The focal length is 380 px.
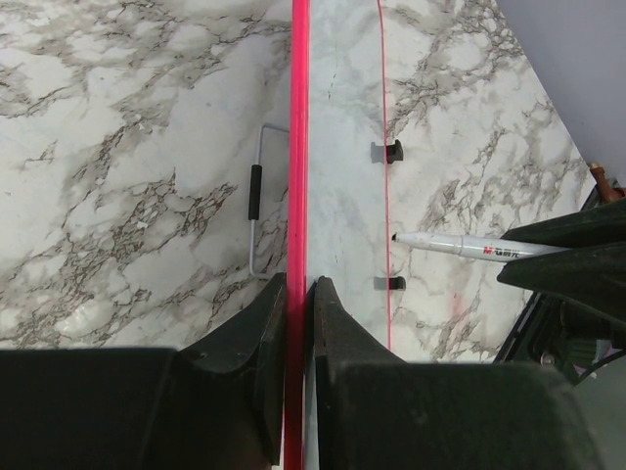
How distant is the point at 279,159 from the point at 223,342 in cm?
32.3

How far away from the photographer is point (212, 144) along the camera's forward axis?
35.8 cm

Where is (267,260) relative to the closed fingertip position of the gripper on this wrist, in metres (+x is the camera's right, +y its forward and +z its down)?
(-0.040, 0.220, 0.002)

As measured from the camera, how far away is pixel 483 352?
494 millimetres

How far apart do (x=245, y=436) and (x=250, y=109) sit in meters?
0.36

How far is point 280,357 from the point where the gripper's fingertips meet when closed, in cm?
4.2

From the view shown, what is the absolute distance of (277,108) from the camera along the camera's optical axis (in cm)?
39.6

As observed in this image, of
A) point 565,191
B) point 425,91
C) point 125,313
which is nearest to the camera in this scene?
point 125,313

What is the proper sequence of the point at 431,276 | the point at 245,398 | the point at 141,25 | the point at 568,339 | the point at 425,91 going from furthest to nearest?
the point at 568,339 > the point at 425,91 > the point at 431,276 > the point at 141,25 > the point at 245,398

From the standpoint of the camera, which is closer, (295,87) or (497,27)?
(295,87)

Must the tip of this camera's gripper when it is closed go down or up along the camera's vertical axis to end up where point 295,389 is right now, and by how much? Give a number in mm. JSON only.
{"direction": "down", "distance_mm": 27}

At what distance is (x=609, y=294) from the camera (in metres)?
0.16

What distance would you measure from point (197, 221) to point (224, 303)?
7.7 cm

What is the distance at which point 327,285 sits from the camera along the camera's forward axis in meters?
0.13

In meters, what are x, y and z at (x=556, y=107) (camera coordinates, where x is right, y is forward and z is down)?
(0.425, 0.669, -0.234)

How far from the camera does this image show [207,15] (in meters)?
0.37

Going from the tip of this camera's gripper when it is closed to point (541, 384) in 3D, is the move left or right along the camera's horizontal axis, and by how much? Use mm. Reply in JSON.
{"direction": "right", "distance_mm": 26}

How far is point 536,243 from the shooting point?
165mm

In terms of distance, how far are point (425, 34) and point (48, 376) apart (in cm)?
59.5

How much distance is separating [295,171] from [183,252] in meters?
0.23

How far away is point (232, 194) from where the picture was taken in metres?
0.36

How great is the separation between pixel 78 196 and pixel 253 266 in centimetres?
15.5

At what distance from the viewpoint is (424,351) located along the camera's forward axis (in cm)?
44.7

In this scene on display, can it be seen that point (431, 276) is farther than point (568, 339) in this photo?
No

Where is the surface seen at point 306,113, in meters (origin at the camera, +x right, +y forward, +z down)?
(-0.003, 0.136, -0.045)

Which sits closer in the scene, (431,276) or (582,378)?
(431,276)

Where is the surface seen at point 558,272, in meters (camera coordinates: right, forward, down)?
(0.101, 0.157, 0.014)
